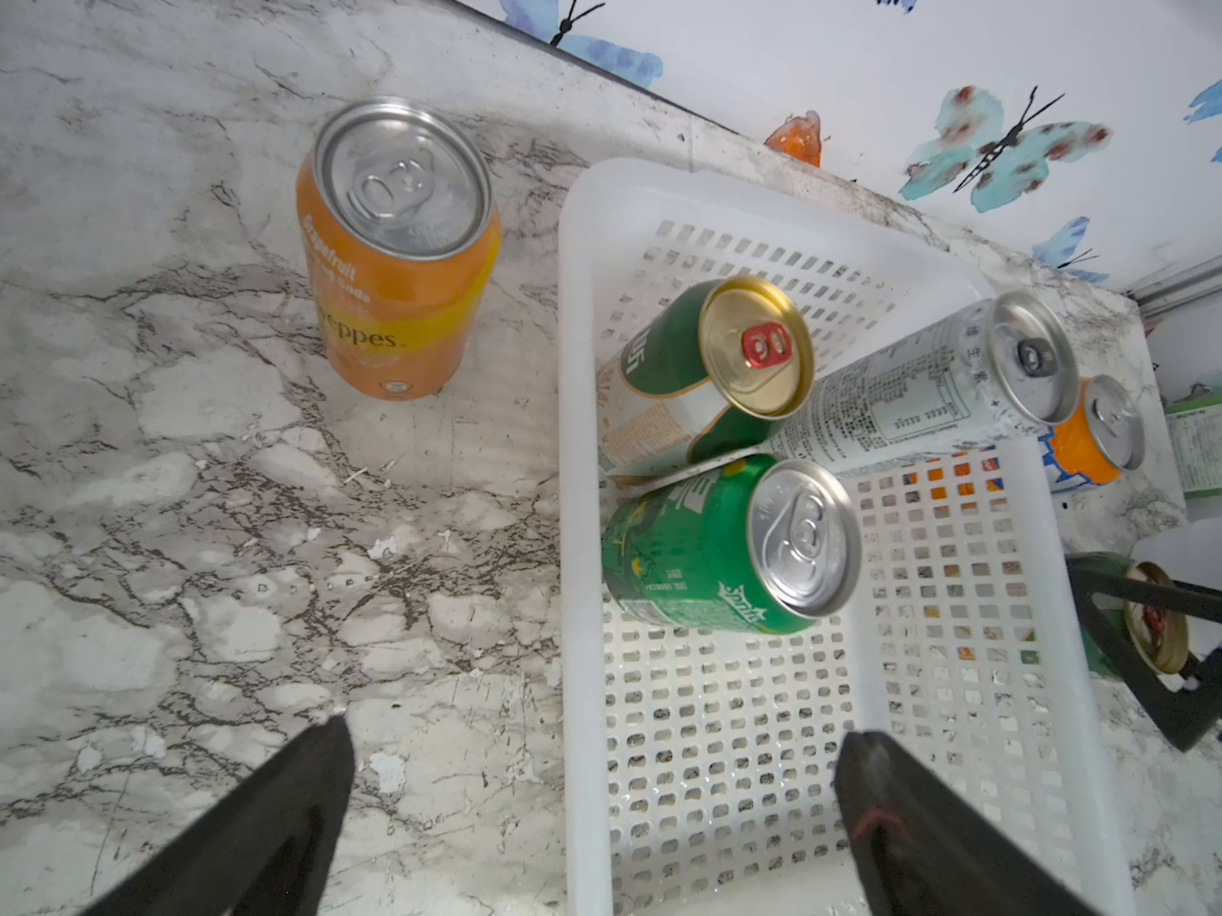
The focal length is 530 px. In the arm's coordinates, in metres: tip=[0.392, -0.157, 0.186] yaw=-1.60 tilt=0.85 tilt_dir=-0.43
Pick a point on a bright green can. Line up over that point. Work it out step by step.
Bright green can: pixel (734, 552)
Where the gripper would land: (447, 675)
Offset right in the picture ≈ 0.078 m
Offset up in the picture ≈ 0.043 m
Picture right, in the arm's axes = (cos(yaw), sin(yaw)) = (cos(-1.60), sin(-1.60)) = (-0.029, -1.000)
Picture up, in the arm's axes = (-sin(yaw), cos(yaw)) = (1.000, -0.029)
Move = offset right × picture right + offset up × picture up = 0.078 × (-0.029, -1.000) + 0.043 × (1.000, -0.029) = (0.041, -0.079) m
Goal = tip + move = (0.392, -0.157) + (0.041, -0.079) = (0.433, -0.236) m
Distance to move = √(0.041² + (-0.079)²) = 0.089 m
Already lined up (within 0.02 m)? 0.089 ≥ 0.02, so no
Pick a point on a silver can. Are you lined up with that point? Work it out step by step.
Silver can: pixel (974, 381)
Where the gripper would land: (447, 675)
Offset right in the picture ≈ 0.173 m
Offset up in the picture ≈ 0.106 m
Picture right, in the arm's axes = (cos(yaw), sin(yaw)) = (cos(-1.60), sin(-1.60)) = (-0.029, -1.000)
Picture up, in the arm's axes = (-sin(yaw), cos(yaw)) = (1.000, -0.029)
Move = offset right × picture right + offset up × picture up = 0.173 × (-0.029, -1.000) + 0.106 × (1.000, -0.029) = (0.101, -0.176) m
Goal = tip + move = (0.392, -0.157) + (0.101, -0.176) = (0.493, -0.333) m
Distance to move = √(0.101² + (-0.176)²) = 0.203 m
Lined up (within 0.02 m)? 0.203 ≥ 0.02, so no
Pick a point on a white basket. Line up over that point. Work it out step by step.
White basket: pixel (708, 725)
Where the gripper would land: (447, 675)
Offset right in the picture ≈ 0.144 m
Offset up in the picture ≈ -0.029 m
Picture right, in the arm's axes = (cos(yaw), sin(yaw)) = (cos(-1.60), sin(-1.60)) = (-0.029, -1.000)
Picture up, in the arm's axes = (-sin(yaw), cos(yaw)) = (1.000, -0.029)
Move = offset right × picture right + offset up × picture up = 0.144 × (-0.029, -1.000) + (-0.029) × (1.000, -0.029) = (-0.033, -0.143) m
Goal = tip + move = (0.392, -0.157) + (-0.033, -0.143) = (0.359, -0.300) m
Distance to move = √((-0.033)² + (-0.143)²) = 0.147 m
Already lined up (within 0.02 m)? 0.147 ≥ 0.02, so no
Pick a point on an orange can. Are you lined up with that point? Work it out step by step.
Orange can: pixel (400, 225)
Where the gripper would land: (447, 675)
Offset right in the picture ≈ -0.042 m
Offset up in the picture ≈ 0.132 m
Picture right, in the arm's axes = (cos(yaw), sin(yaw)) = (cos(-1.60), sin(-1.60)) = (-0.029, -1.000)
Picture up, in the arm's axes = (-sin(yaw), cos(yaw)) = (1.000, -0.029)
Move = offset right × picture right + offset up × picture up = -0.042 × (-0.029, -1.000) + 0.132 × (1.000, -0.029) = (0.133, 0.038) m
Goal = tip + move = (0.392, -0.157) + (0.133, 0.038) = (0.525, -0.119) m
Distance to move = √(0.133² + 0.038²) = 0.138 m
Lined up (within 0.02 m)? 0.138 ≥ 0.02, so no
